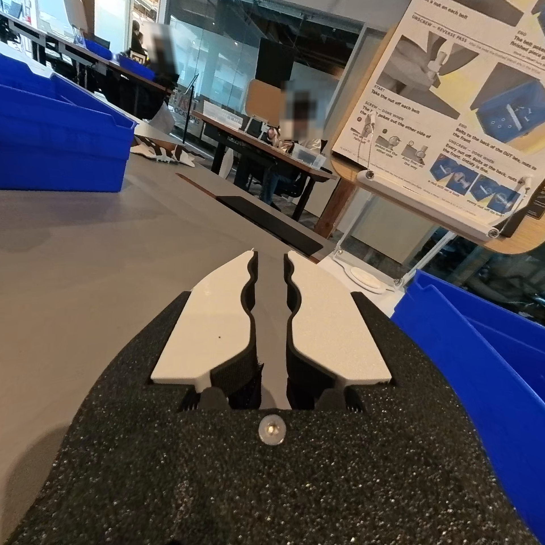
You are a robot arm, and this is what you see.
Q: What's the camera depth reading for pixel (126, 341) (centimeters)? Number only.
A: 16
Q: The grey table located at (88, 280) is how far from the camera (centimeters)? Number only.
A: 20
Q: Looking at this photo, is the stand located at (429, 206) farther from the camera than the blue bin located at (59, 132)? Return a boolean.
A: True
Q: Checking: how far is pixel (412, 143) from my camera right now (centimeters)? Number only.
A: 34
